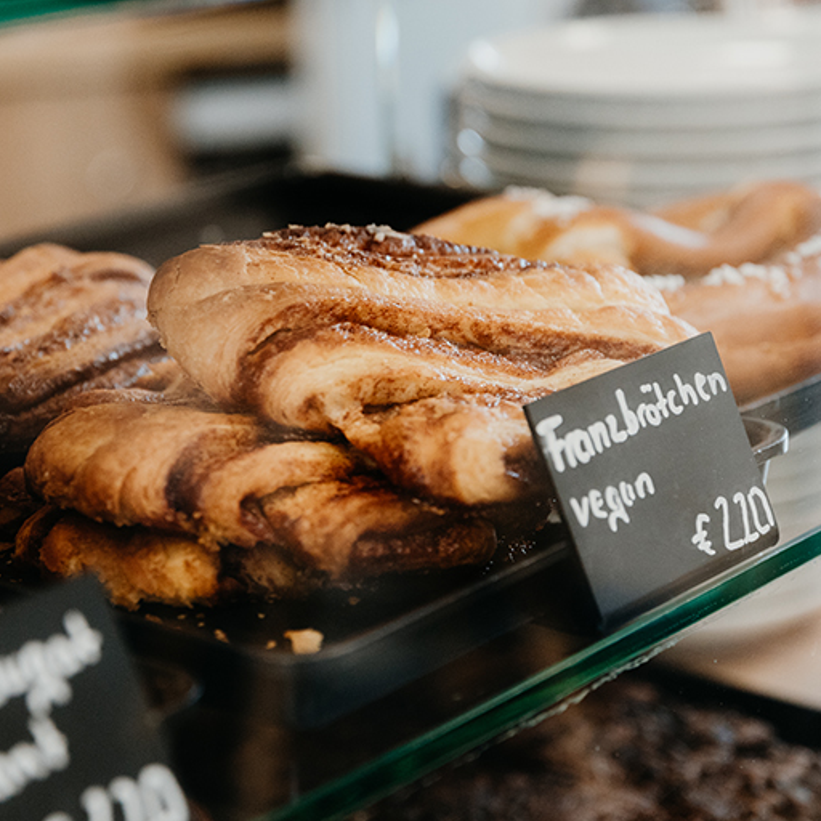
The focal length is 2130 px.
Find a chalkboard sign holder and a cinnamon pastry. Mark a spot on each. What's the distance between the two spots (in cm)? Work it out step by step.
Chalkboard sign holder: at (653, 478), depth ~ 53.6 cm
Cinnamon pastry: at (400, 347), depth ~ 54.8 cm
Offset across the image ~ 7.2 cm
Depth offset = 54.8 - 53.6 = 1.2 cm
Total distance = sqrt(offset across the image**2 + depth offset**2) = sqrt(7.2**2 + 1.2**2) = 7.3 cm
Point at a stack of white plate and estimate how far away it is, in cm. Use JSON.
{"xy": [675, 108], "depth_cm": 81.4}
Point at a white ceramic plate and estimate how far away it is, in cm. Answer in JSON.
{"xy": [679, 60], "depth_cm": 91.4}
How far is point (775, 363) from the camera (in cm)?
64.0
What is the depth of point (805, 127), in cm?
80.6
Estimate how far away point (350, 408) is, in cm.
54.0
